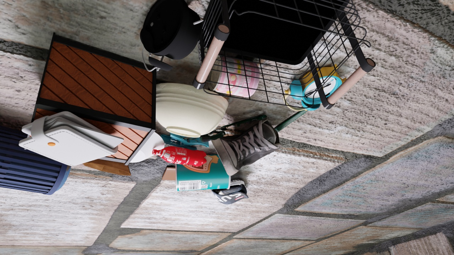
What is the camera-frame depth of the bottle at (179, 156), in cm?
80.9
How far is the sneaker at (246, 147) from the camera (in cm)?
73.4
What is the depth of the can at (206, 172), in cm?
90.1
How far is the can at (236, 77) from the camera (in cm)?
59.4
